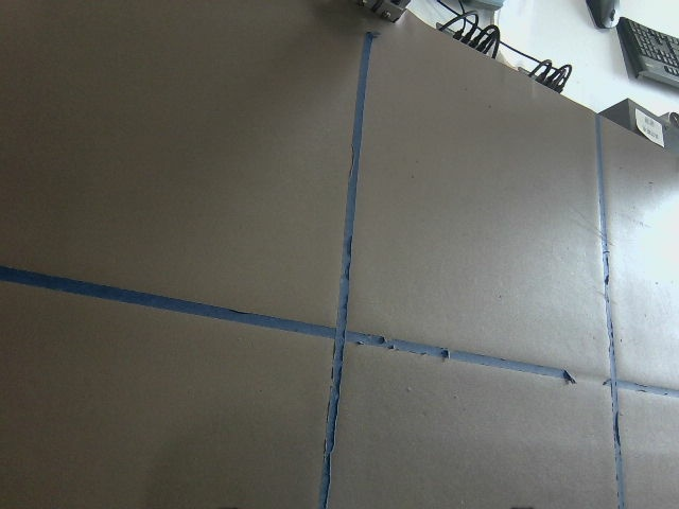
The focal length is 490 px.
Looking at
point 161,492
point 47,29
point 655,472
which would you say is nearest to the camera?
point 161,492

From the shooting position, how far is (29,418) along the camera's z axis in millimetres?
333

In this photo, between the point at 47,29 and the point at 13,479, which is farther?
the point at 47,29

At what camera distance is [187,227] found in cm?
41.5

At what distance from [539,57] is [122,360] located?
3.207ft

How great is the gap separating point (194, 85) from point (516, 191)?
0.400 meters

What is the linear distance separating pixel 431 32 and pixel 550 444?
0.509m

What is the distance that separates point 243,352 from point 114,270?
12.1 centimetres

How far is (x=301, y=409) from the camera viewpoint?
424mm

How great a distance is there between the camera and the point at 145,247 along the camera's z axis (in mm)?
395

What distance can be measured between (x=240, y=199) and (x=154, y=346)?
5.74 inches

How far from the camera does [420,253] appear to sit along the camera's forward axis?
1.724ft

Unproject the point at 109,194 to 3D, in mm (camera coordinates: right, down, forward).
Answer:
(-183, -50, 391)

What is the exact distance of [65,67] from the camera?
0.398 m

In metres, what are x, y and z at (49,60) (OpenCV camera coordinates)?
(-0.233, -0.157, 0.393)

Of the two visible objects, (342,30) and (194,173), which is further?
(342,30)

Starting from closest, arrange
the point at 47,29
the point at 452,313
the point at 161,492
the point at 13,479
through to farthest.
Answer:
1. the point at 13,479
2. the point at 161,492
3. the point at 47,29
4. the point at 452,313

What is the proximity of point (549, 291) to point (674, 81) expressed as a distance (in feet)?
3.095

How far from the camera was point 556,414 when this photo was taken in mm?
563

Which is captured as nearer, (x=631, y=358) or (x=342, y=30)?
(x=342, y=30)

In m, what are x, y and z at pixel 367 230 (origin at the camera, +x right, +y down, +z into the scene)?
(0.028, -0.027, 0.500)

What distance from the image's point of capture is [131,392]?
36.6 cm

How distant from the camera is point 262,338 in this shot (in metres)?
0.423
